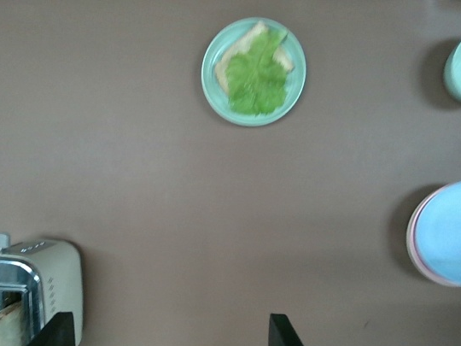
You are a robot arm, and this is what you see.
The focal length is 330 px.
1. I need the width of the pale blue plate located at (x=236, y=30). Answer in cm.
20.1cm.
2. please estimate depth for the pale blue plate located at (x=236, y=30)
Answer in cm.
63.1cm.
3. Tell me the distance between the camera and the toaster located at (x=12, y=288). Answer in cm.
54.1cm.
